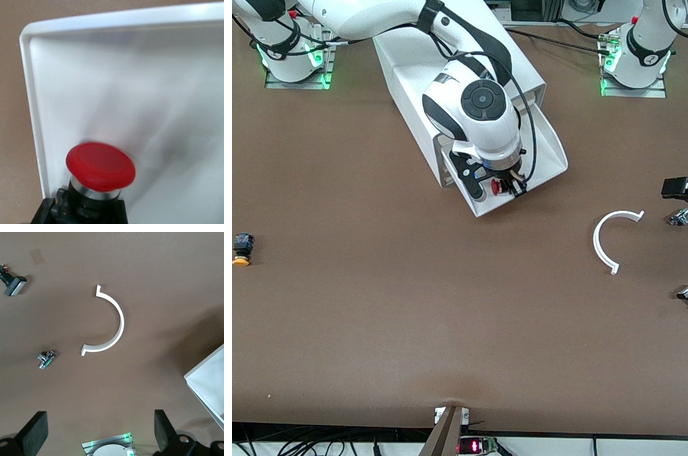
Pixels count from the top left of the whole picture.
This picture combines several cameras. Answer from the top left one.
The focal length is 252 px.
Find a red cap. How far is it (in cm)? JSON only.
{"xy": [99, 167], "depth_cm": 13.8}
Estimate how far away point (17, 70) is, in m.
0.288
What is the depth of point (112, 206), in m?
0.144
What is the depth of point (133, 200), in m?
0.183
